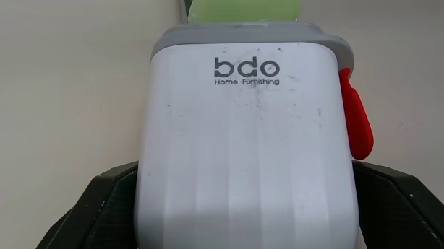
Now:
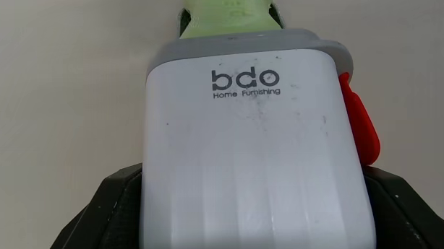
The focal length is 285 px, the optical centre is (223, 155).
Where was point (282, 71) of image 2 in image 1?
moved
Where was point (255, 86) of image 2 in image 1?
moved
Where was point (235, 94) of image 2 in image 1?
moved
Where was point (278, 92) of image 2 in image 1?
moved
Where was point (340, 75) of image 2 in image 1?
on the gripper
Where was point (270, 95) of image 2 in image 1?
moved
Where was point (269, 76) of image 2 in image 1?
moved
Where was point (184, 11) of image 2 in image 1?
out of view
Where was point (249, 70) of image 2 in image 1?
moved
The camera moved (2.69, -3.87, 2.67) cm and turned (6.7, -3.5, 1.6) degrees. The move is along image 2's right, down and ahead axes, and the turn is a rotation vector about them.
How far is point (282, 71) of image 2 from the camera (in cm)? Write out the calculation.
Match in image 1: it moved, so can't triangulate
Depth ≈ 8.1 cm
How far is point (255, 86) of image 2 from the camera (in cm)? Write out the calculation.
Match in image 1: it moved, so can't triangulate
Depth ≈ 7.9 cm
